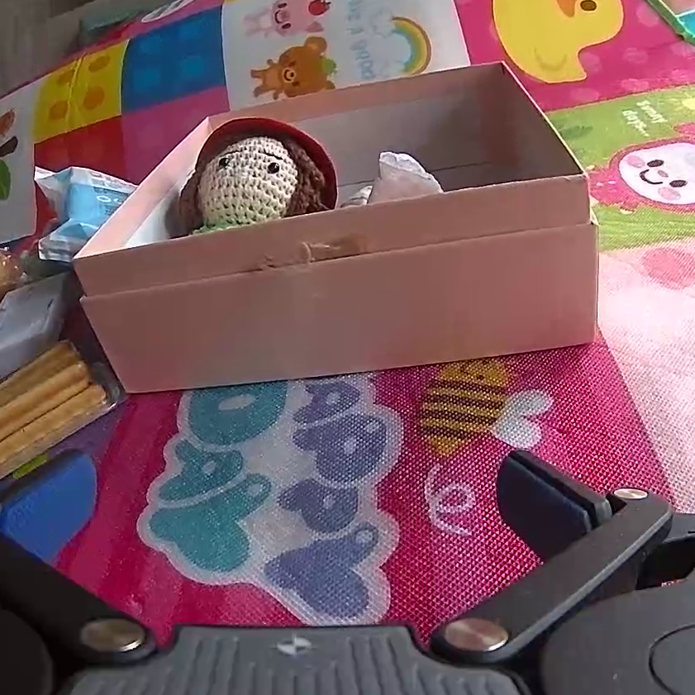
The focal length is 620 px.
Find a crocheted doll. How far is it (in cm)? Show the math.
Position in the image: (259, 169)
Edges: (188, 180), (328, 157)
Apparent size = √((328 - 188)² + (180 - 157)²) = 142 px
True size ≈ 7.5 cm
Distance from the camera = focal length × true size / apparent size = 620 × 7.5 / 142 = 32.7 cm
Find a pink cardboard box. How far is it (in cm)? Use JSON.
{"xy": [489, 267], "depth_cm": 20.9}
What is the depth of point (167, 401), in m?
0.26
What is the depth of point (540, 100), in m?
0.43
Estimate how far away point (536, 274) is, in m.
0.21
